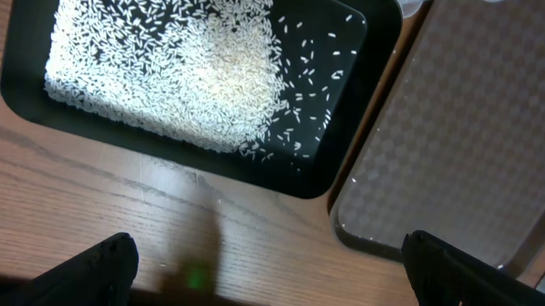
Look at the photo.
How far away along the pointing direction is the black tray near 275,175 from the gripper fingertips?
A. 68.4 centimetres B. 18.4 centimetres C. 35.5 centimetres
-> B
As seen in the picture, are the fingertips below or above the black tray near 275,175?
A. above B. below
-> B
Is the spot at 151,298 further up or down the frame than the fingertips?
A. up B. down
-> B
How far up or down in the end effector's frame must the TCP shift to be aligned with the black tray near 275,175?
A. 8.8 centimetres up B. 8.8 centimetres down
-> B
